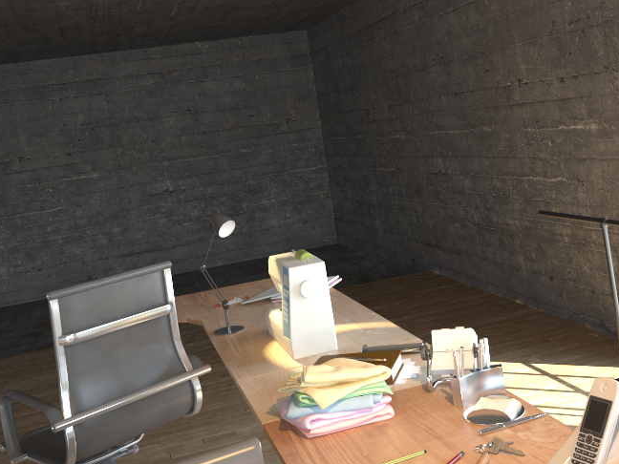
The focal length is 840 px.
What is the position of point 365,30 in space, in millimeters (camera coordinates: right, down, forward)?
(528, -1905, 7816)

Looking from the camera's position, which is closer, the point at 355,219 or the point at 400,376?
the point at 400,376

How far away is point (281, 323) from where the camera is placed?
2673mm

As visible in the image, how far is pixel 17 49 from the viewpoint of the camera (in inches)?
319

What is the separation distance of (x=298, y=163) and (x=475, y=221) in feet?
13.6

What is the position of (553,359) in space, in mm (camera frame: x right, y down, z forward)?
(1277, 659, 4511)

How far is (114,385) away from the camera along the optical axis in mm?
2812

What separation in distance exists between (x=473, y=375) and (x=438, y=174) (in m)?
4.88

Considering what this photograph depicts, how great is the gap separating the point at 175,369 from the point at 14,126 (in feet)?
23.2

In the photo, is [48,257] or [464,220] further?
[48,257]

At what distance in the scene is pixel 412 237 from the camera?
25.0 ft

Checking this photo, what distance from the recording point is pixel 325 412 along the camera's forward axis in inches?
75.6

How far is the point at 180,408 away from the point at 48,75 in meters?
7.18

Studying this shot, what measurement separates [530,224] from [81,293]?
134 inches

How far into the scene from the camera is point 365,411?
6.34 feet

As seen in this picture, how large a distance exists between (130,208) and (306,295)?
292 inches

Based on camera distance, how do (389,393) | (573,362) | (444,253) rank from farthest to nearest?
(444,253) > (573,362) > (389,393)

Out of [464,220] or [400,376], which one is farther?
[464,220]

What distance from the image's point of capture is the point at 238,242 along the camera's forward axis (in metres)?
9.97

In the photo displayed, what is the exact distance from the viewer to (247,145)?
9.89 m

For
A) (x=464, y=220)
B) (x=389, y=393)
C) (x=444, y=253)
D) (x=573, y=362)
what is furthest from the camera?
(x=444, y=253)

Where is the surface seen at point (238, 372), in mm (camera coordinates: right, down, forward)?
(-200, 392, 2492)

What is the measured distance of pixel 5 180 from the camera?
9302 mm
